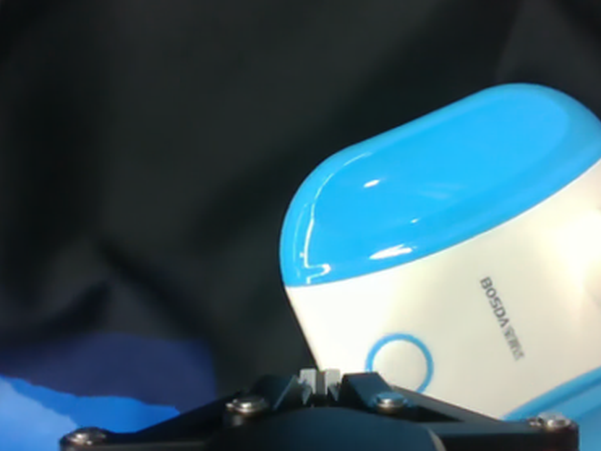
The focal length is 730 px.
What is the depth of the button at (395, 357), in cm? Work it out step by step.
Actual size ≈ 2.5 cm
Edges: (373, 346), (431, 375)
Size in the image = √((431 - 373)² + (375 - 346)²) = 65 px
Distance from the camera = focal length × actual size / size in the image = 730 × 2.5 / 65 = 28.1 cm
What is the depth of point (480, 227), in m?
0.294
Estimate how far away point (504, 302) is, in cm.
29.1
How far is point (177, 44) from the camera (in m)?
0.306
